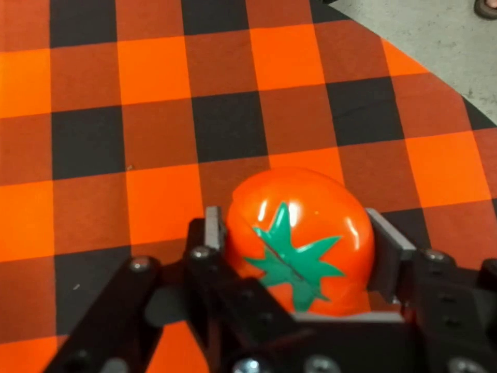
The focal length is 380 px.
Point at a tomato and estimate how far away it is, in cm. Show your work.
Pixel: (301, 232)
Edge pixels: (228, 234), (373, 246)
Size in the image = √((373 - 228)² + (246 - 234)²) = 145 px
Physical size ≈ 5.4 cm
Depth = focal length · physical size / size in the image = 380 · 5.4 / 145 = 14.2 cm
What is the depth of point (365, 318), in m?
0.098
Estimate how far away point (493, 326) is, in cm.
11.8
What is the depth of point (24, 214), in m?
0.206
